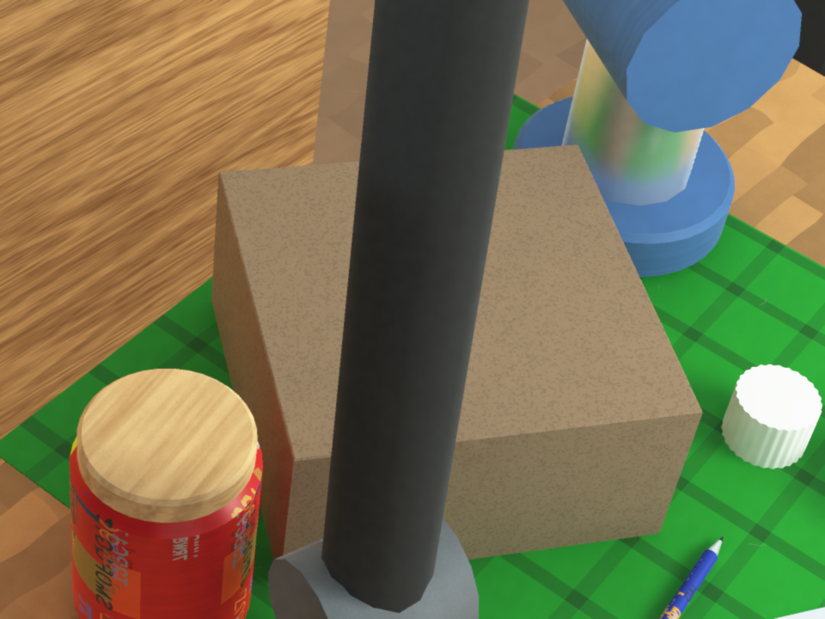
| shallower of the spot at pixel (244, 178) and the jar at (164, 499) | the jar at (164, 499) |
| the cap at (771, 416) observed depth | 93.4 cm |
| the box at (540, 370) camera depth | 84.8 cm |
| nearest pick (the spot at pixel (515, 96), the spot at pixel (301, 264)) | the spot at pixel (301, 264) |
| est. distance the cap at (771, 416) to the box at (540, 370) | 15.6 cm |
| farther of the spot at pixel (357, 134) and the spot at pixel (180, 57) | the spot at pixel (357, 134) |
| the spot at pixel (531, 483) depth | 85.0 cm |
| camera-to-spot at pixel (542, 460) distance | 83.9 cm |
